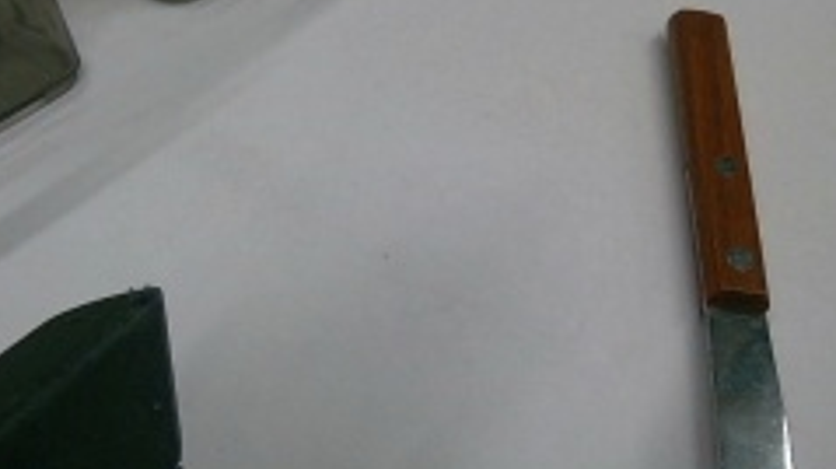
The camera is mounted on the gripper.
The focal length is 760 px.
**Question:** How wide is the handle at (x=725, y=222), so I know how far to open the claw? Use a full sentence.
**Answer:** The handle at (x=725, y=222) is roughly 15 mm across.

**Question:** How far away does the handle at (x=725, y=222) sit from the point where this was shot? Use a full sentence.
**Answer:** The distance between the lens and the handle at (x=725, y=222) is 164 mm.

